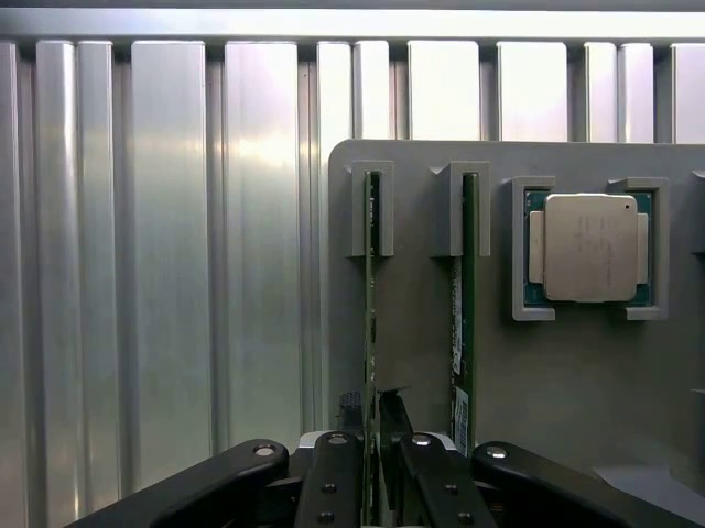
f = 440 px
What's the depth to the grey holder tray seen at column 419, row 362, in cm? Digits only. 18.2
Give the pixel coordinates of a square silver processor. column 589, row 249
